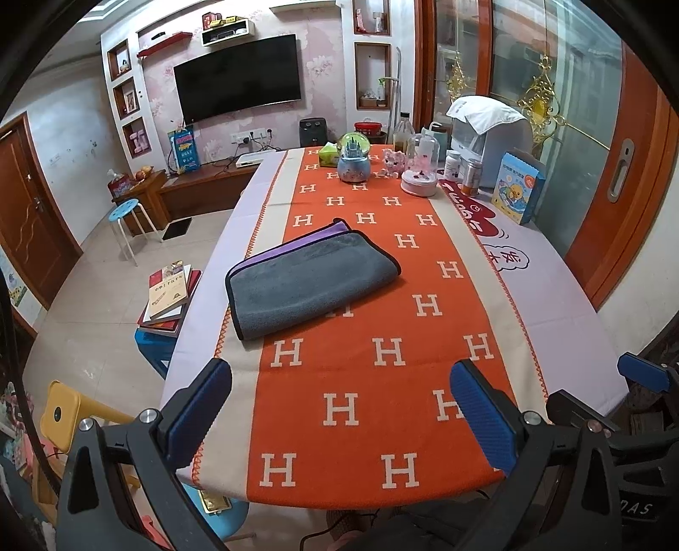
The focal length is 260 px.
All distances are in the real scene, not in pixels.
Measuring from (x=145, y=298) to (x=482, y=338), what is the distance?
1.953 metres

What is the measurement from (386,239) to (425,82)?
1473 mm

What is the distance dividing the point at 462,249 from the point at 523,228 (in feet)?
0.890

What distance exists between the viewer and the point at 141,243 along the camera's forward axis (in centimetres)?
193.9

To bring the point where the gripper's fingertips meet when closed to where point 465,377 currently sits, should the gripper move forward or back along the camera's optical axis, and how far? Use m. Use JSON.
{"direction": "back", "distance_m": 0.034}

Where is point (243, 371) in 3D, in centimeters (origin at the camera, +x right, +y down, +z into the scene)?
(-14.1, 12.6, 35.7)

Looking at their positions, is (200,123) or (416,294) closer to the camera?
(416,294)

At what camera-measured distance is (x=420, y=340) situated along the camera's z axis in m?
0.380

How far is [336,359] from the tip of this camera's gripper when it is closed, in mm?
248

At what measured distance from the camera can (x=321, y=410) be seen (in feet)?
1.039

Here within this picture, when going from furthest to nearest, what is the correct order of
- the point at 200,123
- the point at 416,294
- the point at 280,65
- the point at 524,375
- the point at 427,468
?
1. the point at 200,123
2. the point at 280,65
3. the point at 416,294
4. the point at 524,375
5. the point at 427,468

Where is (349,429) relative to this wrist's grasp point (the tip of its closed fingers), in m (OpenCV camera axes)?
(0.016, 0.147, 0.167)

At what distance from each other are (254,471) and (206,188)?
2289 millimetres

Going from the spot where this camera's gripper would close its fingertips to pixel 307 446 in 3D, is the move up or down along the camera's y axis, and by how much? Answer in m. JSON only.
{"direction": "down", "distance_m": 0.166}

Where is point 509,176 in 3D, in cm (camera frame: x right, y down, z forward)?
(47.6, -30.7, 56.1)

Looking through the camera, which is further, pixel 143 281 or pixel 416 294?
pixel 143 281

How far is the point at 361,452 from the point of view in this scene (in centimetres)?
27.6

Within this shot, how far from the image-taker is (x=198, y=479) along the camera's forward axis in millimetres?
240

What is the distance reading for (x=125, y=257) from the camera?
1.826m

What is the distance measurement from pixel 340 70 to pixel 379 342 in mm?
2231

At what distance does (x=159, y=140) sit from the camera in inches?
71.23

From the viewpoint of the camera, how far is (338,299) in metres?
0.423

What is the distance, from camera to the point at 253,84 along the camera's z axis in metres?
1.592

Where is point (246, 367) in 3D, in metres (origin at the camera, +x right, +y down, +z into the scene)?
(-0.137, 0.121, 0.361)

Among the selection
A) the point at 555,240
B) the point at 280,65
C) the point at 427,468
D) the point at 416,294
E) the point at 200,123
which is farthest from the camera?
the point at 200,123

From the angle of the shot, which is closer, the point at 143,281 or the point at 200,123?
the point at 143,281

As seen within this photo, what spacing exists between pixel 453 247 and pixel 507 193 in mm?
300
